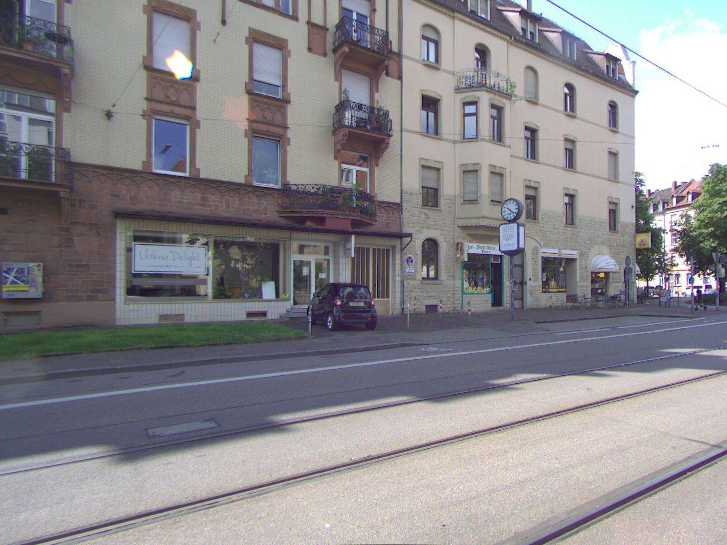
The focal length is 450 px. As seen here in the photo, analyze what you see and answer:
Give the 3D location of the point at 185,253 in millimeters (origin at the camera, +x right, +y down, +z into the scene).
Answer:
(-6320, -643, 16391)

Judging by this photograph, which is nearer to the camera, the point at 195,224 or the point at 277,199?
the point at 195,224

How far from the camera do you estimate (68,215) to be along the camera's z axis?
14.8 m

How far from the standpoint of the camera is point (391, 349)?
36.0 feet

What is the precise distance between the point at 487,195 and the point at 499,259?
3741 millimetres

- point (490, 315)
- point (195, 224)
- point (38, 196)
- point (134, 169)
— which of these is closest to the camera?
point (38, 196)

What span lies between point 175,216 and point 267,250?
7.98 m

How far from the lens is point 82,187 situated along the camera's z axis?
49.1 feet

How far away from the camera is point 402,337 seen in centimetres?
1322

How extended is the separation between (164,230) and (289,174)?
5.12 m

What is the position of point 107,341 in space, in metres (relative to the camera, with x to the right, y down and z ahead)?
(-5.67, 1.48, 10.36)

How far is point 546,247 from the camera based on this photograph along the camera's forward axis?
26.7 meters

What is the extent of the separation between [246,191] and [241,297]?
3.89 meters

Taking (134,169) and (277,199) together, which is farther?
(277,199)

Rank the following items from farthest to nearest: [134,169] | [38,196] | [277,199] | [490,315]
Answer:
[490,315], [277,199], [134,169], [38,196]

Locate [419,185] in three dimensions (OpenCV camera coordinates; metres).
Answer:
(2.76, -4.12, 21.92)

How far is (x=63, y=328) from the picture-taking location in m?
12.6

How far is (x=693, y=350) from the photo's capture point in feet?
31.2

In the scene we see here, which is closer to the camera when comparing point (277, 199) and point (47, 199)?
point (47, 199)

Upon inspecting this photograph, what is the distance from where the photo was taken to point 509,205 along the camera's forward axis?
19060 mm

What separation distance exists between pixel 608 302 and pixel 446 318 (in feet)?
58.1

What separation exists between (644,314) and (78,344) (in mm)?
24521

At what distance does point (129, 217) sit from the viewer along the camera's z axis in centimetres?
1555
